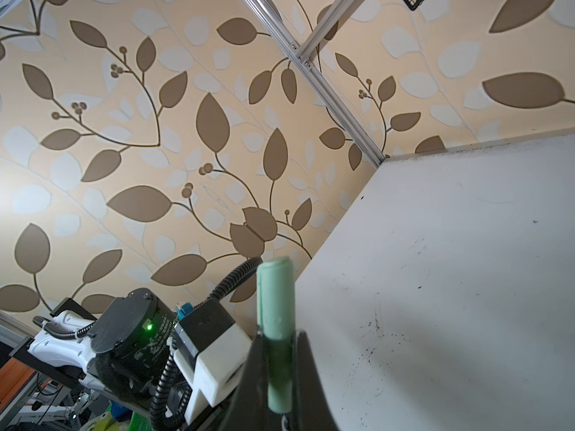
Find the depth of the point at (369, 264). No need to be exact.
22 inches
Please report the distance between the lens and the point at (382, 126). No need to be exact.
30 inches
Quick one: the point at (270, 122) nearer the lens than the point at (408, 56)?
nope
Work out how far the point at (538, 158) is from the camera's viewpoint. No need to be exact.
17 inches
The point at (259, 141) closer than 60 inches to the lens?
yep
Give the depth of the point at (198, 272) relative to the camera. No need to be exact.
28 inches
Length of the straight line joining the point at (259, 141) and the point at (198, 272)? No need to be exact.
17 inches
